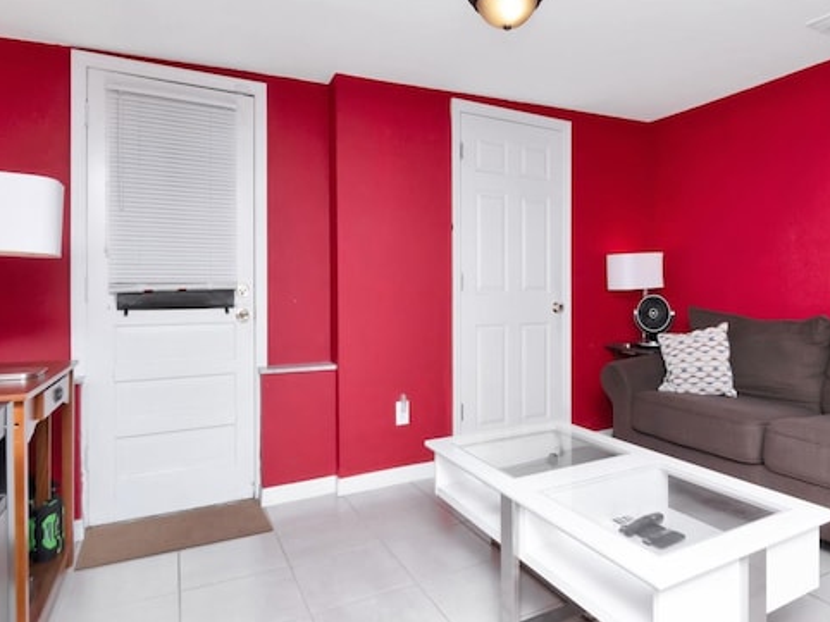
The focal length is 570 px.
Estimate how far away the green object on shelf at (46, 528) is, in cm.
221.5
